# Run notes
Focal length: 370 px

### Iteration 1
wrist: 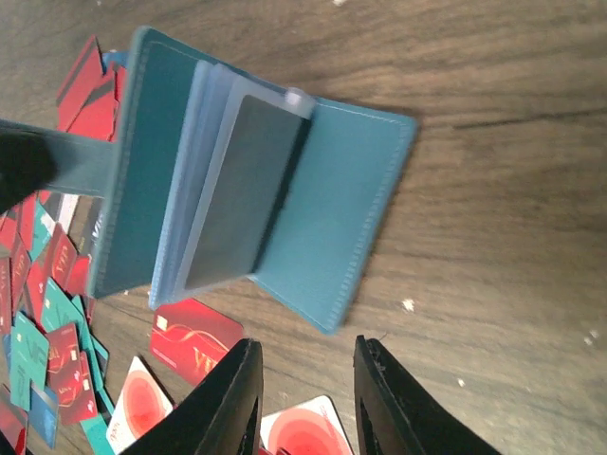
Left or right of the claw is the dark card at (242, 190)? left

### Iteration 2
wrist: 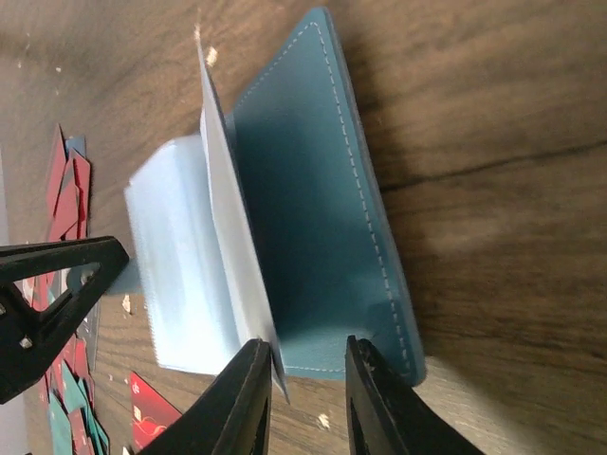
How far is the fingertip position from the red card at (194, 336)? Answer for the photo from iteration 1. 16.3 cm
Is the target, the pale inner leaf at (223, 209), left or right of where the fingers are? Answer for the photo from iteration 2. left
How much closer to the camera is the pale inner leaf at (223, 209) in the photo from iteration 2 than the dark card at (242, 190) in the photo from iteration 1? 3.9 cm
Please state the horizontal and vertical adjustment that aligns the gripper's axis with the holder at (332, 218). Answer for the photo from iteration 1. right: 1.2 cm; up: 0.0 cm
